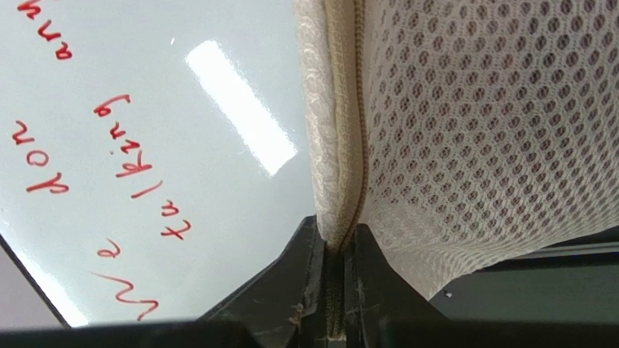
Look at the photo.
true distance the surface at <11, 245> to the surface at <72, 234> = 53 mm
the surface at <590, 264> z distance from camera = 300 mm
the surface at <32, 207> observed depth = 383 mm
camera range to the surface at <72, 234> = 386 mm
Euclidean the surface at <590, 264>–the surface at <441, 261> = 187 mm
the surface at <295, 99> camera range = 322 mm
